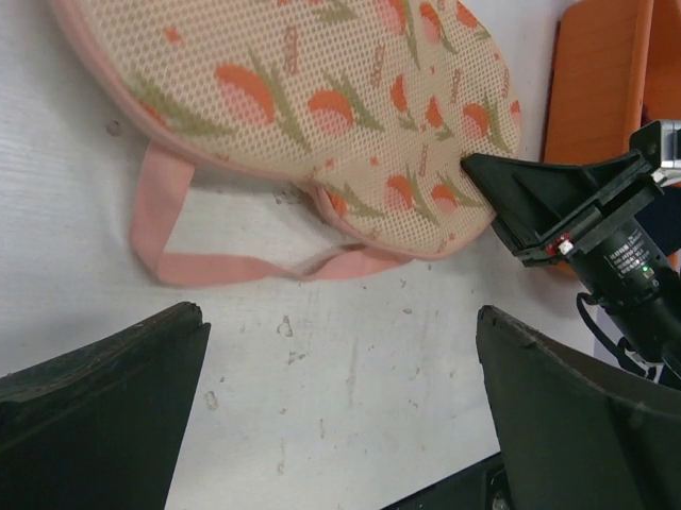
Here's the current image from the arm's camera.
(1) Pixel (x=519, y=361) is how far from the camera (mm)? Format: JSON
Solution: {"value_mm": 108}
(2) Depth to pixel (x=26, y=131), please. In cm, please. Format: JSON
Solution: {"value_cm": 18.5}
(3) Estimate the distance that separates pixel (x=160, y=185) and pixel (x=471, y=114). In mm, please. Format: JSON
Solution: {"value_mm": 214}
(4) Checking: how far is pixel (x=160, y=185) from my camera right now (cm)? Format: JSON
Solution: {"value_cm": 20.9}
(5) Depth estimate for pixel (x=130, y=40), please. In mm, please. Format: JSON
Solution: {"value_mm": 169}
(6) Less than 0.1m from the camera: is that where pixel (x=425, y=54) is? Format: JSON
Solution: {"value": false}
